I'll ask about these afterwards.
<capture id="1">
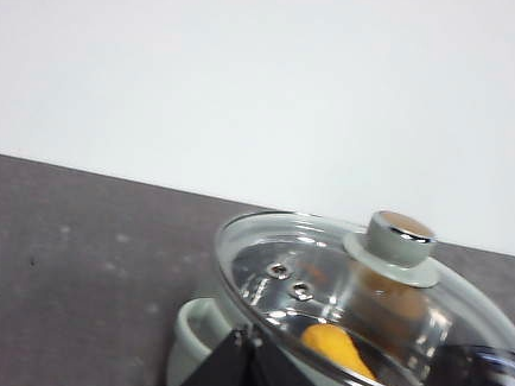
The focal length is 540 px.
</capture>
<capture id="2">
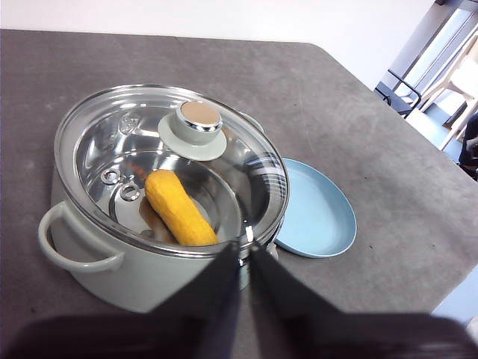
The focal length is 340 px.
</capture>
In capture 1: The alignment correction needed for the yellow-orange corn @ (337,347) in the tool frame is 0.066 m right and 0.145 m down.
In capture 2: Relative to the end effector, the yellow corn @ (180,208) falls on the left.
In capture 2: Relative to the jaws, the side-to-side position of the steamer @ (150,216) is 0.111 m left.
